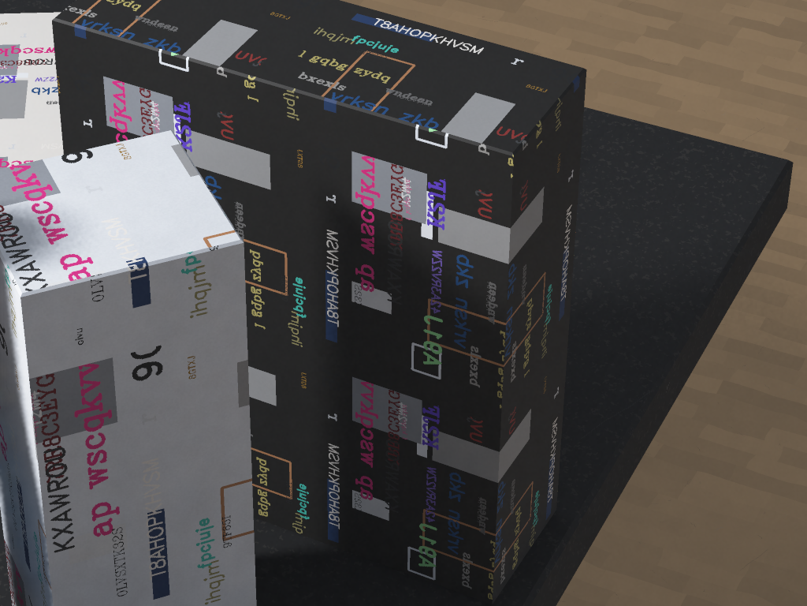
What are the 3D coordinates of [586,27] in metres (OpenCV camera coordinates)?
(0.180, -0.271, 2.421)

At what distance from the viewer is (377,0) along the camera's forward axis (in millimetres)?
2456

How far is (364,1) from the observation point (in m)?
2.45

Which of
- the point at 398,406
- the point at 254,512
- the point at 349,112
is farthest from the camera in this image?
the point at 254,512

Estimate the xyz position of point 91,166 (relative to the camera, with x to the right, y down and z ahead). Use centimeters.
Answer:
(-9.9, -4.3, 77.9)

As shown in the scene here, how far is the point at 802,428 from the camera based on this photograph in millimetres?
1950

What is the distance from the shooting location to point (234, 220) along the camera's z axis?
85.2 cm

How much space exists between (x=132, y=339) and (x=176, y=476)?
0.06 m

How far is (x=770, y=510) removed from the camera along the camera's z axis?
1.87 m

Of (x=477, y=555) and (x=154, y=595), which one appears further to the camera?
(x=477, y=555)

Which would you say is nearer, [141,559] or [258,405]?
[141,559]

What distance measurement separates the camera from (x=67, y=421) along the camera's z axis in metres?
0.76

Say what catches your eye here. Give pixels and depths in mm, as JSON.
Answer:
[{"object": "box", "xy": [370, 256], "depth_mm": 831}]

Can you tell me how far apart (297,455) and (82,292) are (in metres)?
0.19

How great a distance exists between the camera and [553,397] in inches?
35.20

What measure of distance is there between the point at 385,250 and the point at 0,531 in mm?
207

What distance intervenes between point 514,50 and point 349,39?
0.06 meters

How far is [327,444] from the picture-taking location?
89.3 centimetres
